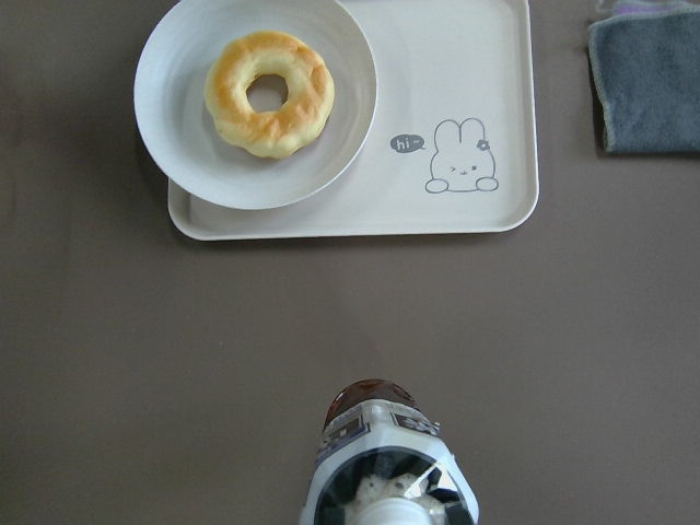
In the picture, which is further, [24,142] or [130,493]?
[24,142]

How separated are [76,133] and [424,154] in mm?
314

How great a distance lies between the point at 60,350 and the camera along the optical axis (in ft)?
1.44

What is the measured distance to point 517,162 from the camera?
1.384 feet

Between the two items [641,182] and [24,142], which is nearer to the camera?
[641,182]

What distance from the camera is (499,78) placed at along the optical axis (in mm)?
431

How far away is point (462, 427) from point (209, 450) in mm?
208

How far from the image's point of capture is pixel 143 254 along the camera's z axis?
1.447 ft

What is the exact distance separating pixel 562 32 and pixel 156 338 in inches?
17.13

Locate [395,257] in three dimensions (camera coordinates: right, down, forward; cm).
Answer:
(3.7, -0.3, 42.3)

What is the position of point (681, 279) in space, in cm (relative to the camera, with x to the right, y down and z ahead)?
(26.4, 1.5, 40.3)

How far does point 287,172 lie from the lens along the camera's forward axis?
42.9 cm

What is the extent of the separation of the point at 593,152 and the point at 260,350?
0.32 m

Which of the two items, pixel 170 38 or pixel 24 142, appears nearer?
pixel 170 38

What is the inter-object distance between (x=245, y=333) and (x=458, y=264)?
0.615 ft

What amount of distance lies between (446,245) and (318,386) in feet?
0.52

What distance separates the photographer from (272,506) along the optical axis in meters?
0.41

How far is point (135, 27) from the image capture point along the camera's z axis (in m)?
0.47

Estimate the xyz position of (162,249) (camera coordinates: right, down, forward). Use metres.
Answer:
(-0.164, -0.010, 0.440)

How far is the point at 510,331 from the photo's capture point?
0.41 m

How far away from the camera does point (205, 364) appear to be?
426 millimetres
